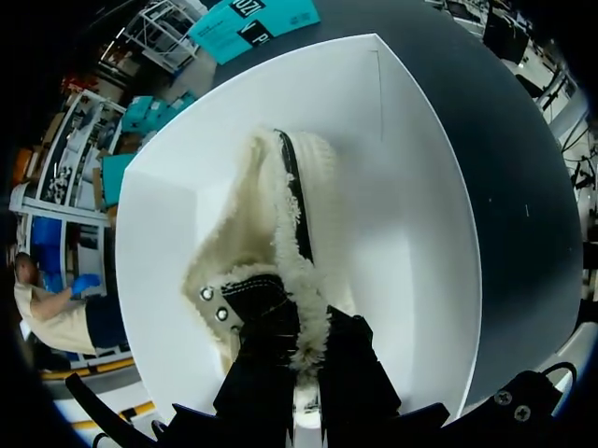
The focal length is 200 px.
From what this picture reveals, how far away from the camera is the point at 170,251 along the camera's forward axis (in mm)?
230

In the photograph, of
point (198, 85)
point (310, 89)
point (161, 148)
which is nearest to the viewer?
point (310, 89)

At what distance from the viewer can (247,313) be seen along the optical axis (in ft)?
0.31

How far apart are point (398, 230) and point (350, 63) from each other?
15.8cm

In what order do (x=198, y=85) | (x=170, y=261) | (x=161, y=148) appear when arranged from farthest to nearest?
(x=198, y=85), (x=170, y=261), (x=161, y=148)

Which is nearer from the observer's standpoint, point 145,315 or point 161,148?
point 161,148

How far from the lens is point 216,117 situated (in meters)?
0.13

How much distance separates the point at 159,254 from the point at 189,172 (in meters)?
0.12

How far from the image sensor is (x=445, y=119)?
176 mm

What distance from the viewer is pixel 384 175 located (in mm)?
197

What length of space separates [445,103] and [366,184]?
0.18 meters

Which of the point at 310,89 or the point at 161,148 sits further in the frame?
the point at 161,148

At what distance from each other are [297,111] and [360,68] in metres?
0.06

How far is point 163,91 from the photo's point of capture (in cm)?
210.0

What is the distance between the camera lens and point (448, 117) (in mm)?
175

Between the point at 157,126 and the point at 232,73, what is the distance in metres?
1.69

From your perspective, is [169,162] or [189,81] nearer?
[169,162]

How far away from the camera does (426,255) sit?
0.573 feet

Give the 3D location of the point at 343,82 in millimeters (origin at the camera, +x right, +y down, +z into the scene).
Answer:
(27, -103, 108)

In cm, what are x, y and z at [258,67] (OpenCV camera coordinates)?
(-2.9, -10.1, 9.0)

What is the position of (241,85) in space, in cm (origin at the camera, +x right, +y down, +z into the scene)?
(-4.3, -9.8, 10.2)

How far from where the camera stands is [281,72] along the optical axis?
0.10 metres
